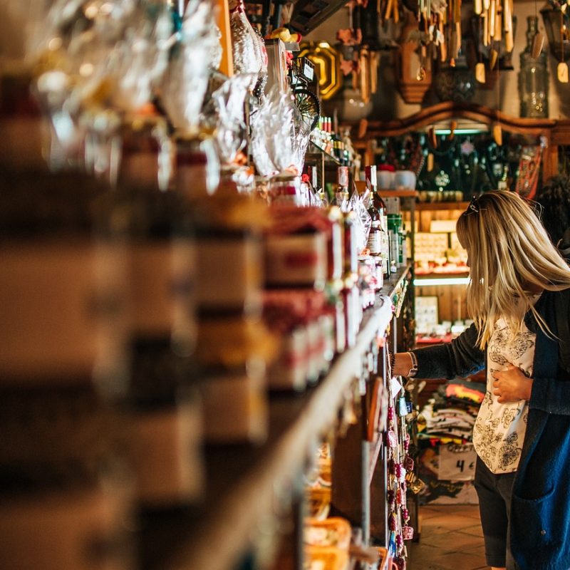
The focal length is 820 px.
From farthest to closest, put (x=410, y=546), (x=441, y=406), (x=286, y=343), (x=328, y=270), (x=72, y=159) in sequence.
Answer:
(x=441, y=406)
(x=410, y=546)
(x=328, y=270)
(x=286, y=343)
(x=72, y=159)

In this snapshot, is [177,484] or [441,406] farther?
[441,406]

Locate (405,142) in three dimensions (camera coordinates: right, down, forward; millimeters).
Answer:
(1026, -1214, 6996)

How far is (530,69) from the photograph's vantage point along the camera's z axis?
6.98m

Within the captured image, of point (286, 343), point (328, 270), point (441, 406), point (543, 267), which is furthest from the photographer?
point (441, 406)

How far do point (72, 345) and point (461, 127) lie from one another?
6.92 m

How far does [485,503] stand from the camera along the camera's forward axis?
10.1 feet

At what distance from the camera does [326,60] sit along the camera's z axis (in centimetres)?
511

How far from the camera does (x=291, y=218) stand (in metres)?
0.97

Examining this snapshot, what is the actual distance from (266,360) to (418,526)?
438 cm

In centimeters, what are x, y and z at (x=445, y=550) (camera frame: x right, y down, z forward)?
(96, 158, 488)

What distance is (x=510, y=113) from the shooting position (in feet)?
23.3

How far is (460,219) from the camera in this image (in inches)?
117

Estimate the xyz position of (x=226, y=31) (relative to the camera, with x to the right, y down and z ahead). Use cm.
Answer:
(-10, -45, 146)

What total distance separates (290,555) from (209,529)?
452 mm

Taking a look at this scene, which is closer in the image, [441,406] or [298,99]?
[298,99]

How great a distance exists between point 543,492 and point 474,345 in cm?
76

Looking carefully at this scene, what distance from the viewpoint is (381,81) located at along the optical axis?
7.17 m

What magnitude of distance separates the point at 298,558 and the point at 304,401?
0.20 m

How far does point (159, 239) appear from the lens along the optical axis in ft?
1.76

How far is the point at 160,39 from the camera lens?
2.98 feet

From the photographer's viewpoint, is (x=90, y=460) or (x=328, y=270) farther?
(x=328, y=270)

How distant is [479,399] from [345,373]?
16.5 feet
